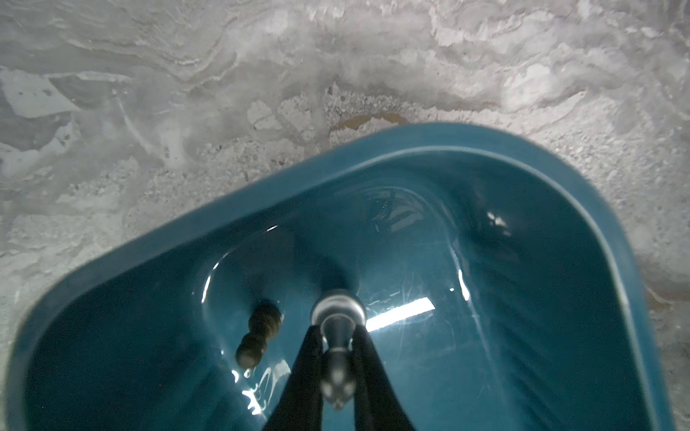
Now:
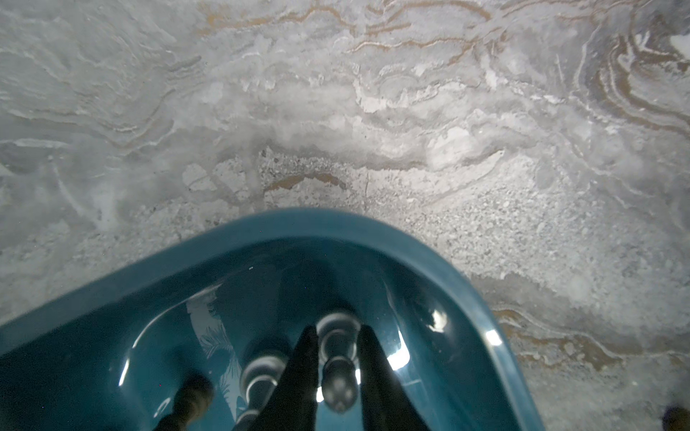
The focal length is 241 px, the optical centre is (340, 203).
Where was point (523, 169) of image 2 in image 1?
[603, 112]
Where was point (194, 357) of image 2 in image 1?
[263, 288]
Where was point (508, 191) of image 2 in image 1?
[584, 136]
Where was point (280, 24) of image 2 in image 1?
out of view
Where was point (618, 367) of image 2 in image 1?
[665, 312]
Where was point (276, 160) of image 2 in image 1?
[343, 98]
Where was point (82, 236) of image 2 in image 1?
[151, 173]
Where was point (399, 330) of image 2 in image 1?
[456, 271]
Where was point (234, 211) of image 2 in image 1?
[299, 151]
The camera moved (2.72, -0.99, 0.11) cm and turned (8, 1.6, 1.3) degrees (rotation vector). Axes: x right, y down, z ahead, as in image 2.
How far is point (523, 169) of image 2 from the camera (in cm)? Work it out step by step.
Same point in image 1: (603, 112)
Lens distortion: small
Corrected for the turn = (603, 112) rotated by (-8, -1.6, -1.3) degrees = (577, 145)
Shift in x = 577 − 523 = 54 px
Pixels from centre = 577 − 340 = 237 px
Depth = (focal length × move right − pixels from centre × move ahead) / shift = (241 × 2.72 − 237 × 0.11) / 54 = (655.52 − 26.07) / 54 = 629.45 / 54 = 11.7 cm
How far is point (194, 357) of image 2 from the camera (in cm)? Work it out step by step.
Same point in image 1: (263, 288)
Lens distortion: small, but non-square pixels can throw off triangulation
Estimated depth ≈ 11.2 cm
